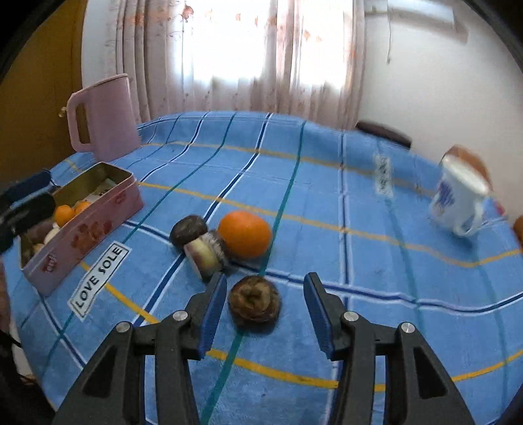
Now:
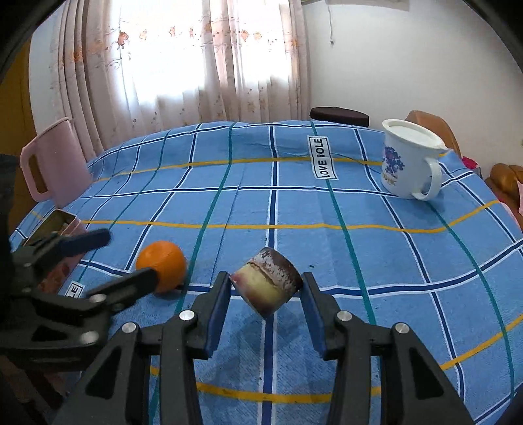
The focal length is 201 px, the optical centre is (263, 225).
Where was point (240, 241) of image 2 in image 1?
[317, 237]
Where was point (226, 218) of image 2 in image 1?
[300, 211]
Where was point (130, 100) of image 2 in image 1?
[185, 74]
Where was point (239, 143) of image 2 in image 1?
[309, 143]
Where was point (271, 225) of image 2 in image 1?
[344, 228]
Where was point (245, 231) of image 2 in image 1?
[320, 229]
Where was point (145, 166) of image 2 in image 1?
[205, 141]
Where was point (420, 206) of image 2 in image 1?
[457, 240]
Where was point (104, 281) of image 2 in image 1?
[157, 249]
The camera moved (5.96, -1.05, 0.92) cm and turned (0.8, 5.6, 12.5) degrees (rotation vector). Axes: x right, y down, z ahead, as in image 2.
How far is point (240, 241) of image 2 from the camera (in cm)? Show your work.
Match in image 1: (317, 237)
Lens distortion: small
Without the rotation = (317, 237) rotated by (-0.8, -5.6, -12.5) degrees = (298, 230)
Parallax in x = 298 - 240 = 58 px
Pixels from centre = 298 - 263 = 35 px
Depth = (focal length × move right - pixels from centre × move ahead) / parallax = (201 × 5.96 - 35 × 0.92) / 58 = (1197.96 - 32.2) / 58 = 1165.76 / 58 = 20.1 cm
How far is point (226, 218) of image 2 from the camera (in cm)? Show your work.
Match in image 1: (300, 211)
Lens distortion: small
Without the rotation = (300, 211) rotated by (-0.8, -5.6, -12.5) degrees = (277, 208)
Parallax in x = 277 - 226 = 51 px
Pixels from centre = 277 - 263 = 14 px
Depth = (focal length × move right - pixels from centre × move ahead) / parallax = (201 × 5.96 - 14 × 0.92) / 51 = (1197.96 - 12.88) / 51 = 1185.08 / 51 = 23.2 cm
